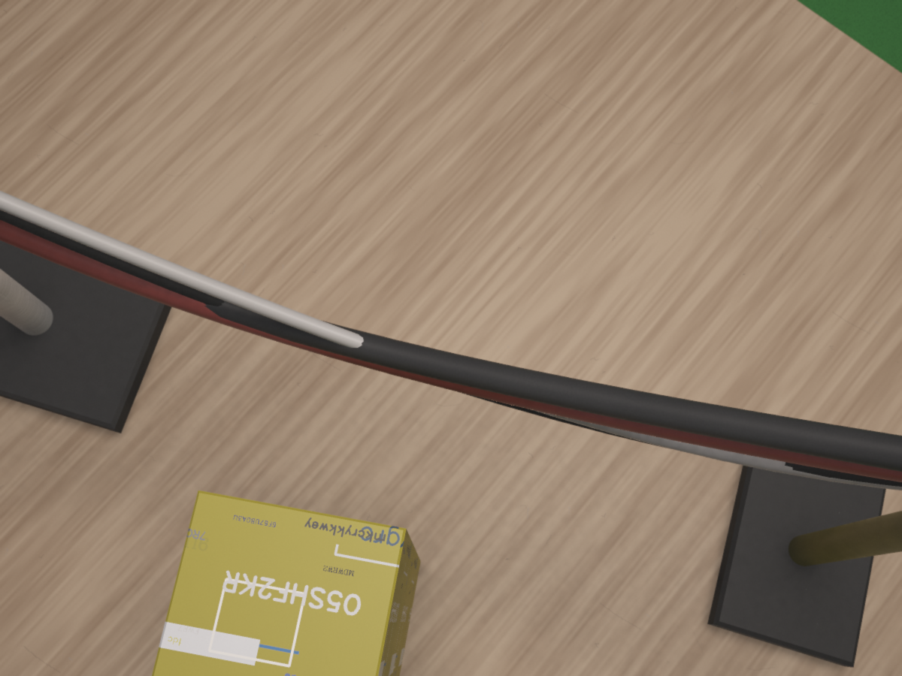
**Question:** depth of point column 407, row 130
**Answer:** 22.3 inches

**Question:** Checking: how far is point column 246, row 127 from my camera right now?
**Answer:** 22.3 inches

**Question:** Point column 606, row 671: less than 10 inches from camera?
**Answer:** No

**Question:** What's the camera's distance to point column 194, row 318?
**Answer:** 21.0 inches

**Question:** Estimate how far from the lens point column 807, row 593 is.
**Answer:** 19.0 inches

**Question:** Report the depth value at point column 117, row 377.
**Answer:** 20.1 inches

